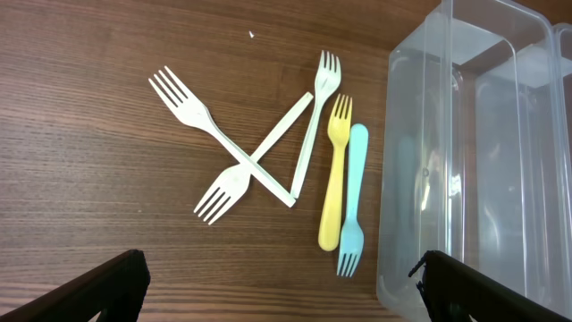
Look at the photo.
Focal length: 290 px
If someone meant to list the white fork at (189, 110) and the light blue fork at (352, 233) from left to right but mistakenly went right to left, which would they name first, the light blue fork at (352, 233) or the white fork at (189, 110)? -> The light blue fork.
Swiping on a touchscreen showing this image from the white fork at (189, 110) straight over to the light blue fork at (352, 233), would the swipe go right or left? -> Right.
